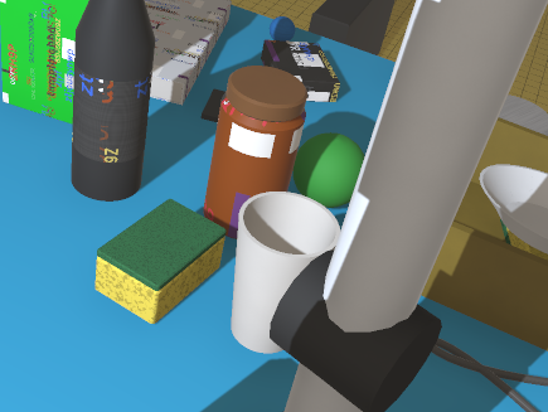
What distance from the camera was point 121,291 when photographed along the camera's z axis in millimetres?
571

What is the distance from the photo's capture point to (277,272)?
1.678 feet

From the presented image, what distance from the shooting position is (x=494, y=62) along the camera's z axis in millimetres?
287

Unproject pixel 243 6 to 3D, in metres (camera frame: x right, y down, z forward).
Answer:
(-0.105, -0.689, 2.783)

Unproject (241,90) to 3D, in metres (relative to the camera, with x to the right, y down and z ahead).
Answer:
(-0.024, -0.086, 0.592)

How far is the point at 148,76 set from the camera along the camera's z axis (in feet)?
2.04

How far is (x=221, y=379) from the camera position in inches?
21.41

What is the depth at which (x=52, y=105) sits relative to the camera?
2.445 ft

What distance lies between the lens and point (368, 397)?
365mm

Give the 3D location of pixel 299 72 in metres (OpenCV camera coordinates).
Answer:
(0.027, -0.144, 0.865)

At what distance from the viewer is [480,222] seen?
745mm

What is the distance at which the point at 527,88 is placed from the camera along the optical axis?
8.835 feet
